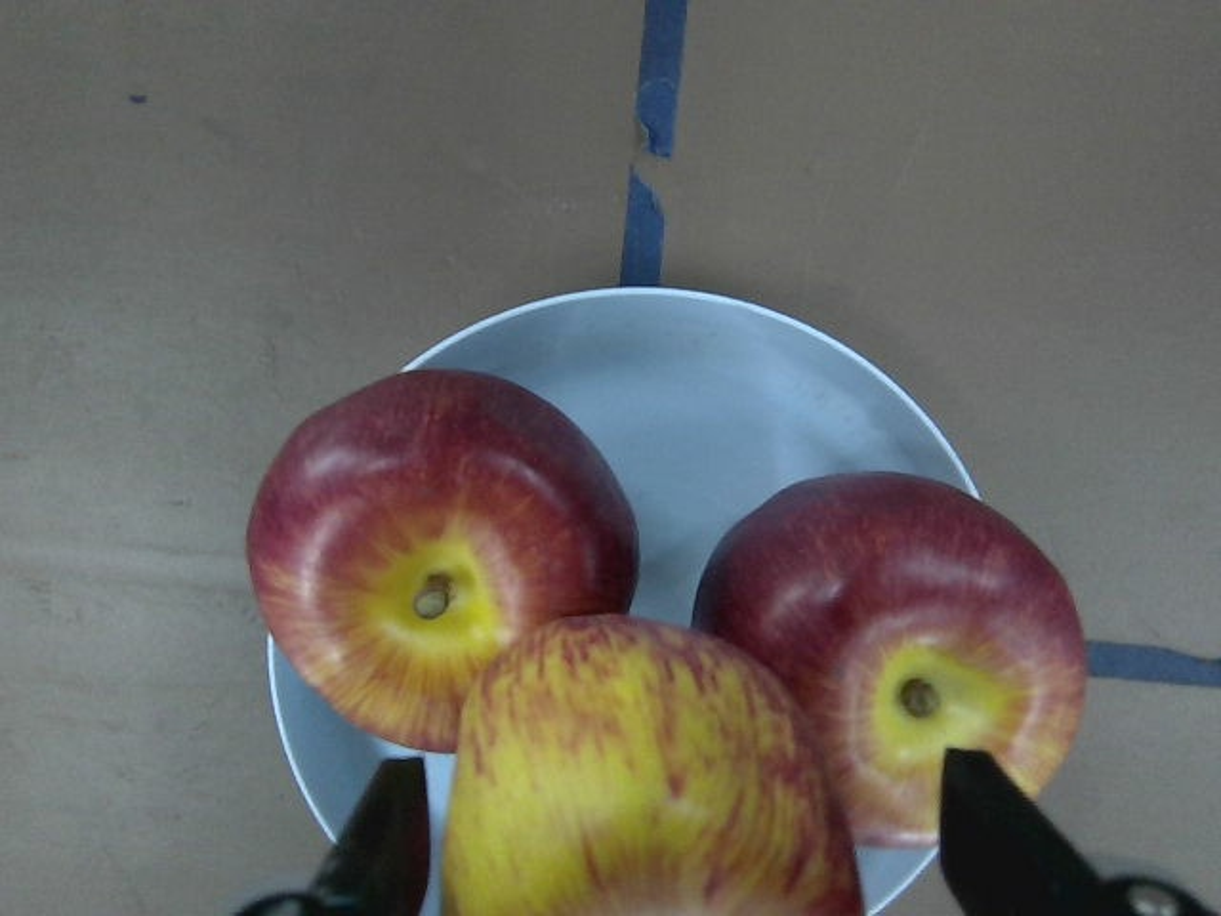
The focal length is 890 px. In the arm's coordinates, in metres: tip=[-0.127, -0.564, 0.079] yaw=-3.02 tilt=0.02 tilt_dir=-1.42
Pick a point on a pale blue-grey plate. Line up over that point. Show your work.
Pale blue-grey plate: at (727, 384)
Going straight down, the gripper lands at: (659, 645)
Offset right in the picture: about 0.018 m
Offset up in the picture: about 0.069 m
Picture right, in the arm's axes = (cos(yaw), sin(yaw)) = (cos(-3.02), sin(-3.02)) = (-0.993, -0.121)
Picture up, in the arm's axes = (-sin(yaw), cos(yaw)) = (0.121, -0.993)
Move = offset right * picture right + offset up * picture up = 0.018 * (-0.993, -0.121) + 0.069 * (0.121, -0.993) = (-0.010, -0.071) m
New position = tip + move = (-0.127, -0.564) + (-0.010, -0.071) = (-0.137, -0.635) m
Distance to move = sqrt((-0.010)^2 + (-0.071)^2) = 0.072 m
Lined up before the move (within 0.02 m)? 0.072 >= 0.02, so no
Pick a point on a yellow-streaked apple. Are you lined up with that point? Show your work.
Yellow-streaked apple: at (649, 781)
Going straight down, the gripper lands at: (659, 645)
Offset right in the picture: about -0.007 m
Offset up in the picture: about 0.020 m (measured parallel to the ground, though from here the point appears below the landing spot)
Picture right, in the arm's axes = (cos(yaw), sin(yaw)) = (cos(-3.02), sin(-3.02)) = (-0.993, -0.121)
Picture up, in the arm's axes = (-sin(yaw), cos(yaw)) = (0.121, -0.993)
Move = offset right * picture right + offset up * picture up = -0.007 * (-0.993, -0.121) + 0.020 * (0.121, -0.993) = (0.009, -0.019) m
New position = tip + move = (-0.127, -0.564) + (0.009, -0.019) = (-0.118, -0.583) m
Distance to move = sqrt(0.009^2 + (-0.019)^2) = 0.021 m
Lined up (within 0.02 m)? 0.021 >= 0.02, so no
